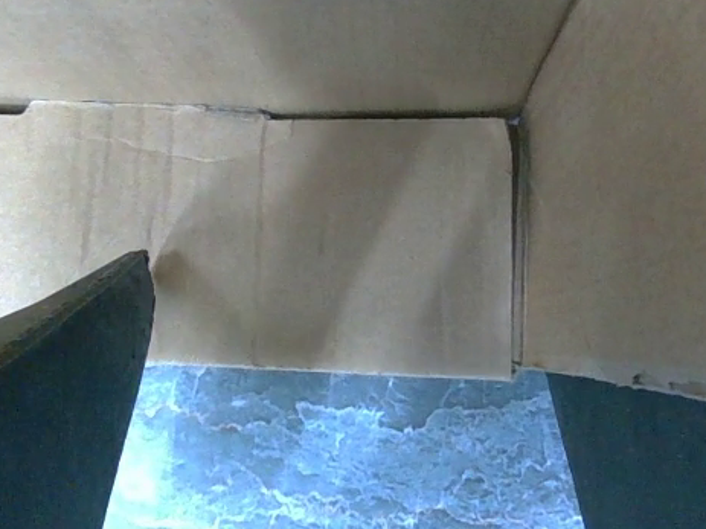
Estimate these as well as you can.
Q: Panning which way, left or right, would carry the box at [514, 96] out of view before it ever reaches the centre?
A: left
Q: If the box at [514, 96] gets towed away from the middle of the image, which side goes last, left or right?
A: left
